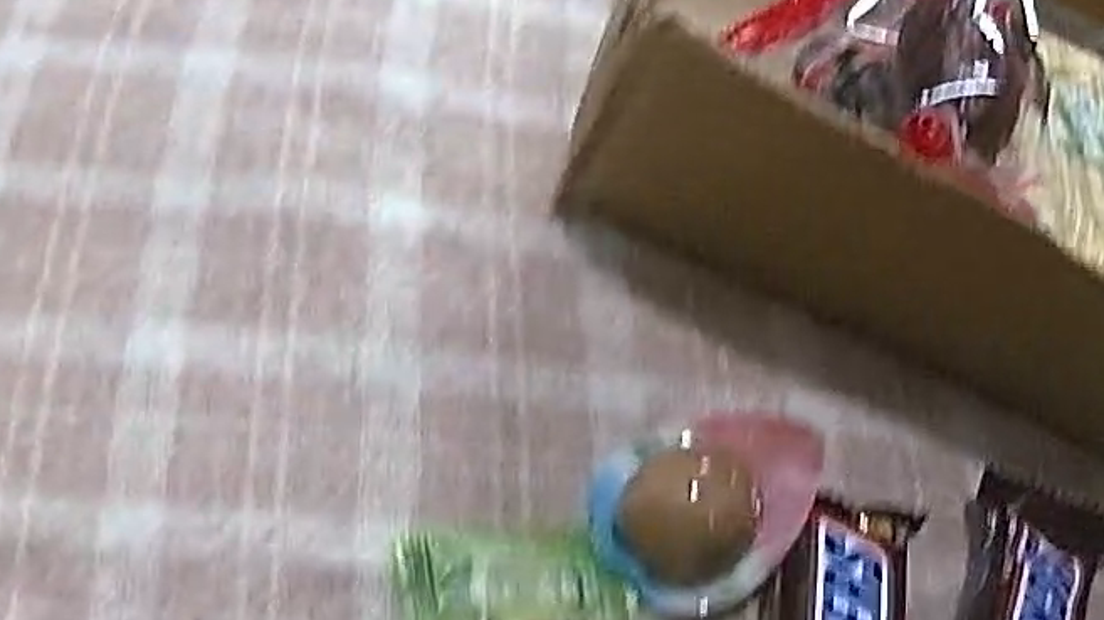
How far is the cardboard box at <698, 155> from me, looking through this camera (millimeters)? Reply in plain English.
The depth of the cardboard box at <698, 155> is 211 millimeters.
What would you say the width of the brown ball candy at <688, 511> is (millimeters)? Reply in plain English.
Edge to edge, the brown ball candy at <688, 511> spans 28 millimeters.
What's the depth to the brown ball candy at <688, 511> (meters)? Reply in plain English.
The distance between the lens and the brown ball candy at <688, 511> is 0.198 meters.
